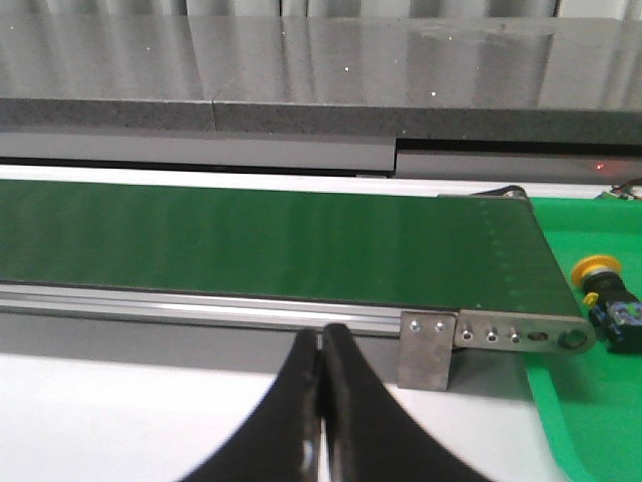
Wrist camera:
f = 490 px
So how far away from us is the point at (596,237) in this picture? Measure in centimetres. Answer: I'd estimate 49.1 centimetres.
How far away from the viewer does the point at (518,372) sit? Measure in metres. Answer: 0.353 metres from the camera.
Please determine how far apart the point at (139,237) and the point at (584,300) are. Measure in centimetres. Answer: 34.3 centimetres
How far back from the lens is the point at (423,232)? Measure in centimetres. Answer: Roughly 38.1 centimetres.
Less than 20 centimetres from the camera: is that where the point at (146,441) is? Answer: No.
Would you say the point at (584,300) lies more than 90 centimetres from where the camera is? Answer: No.
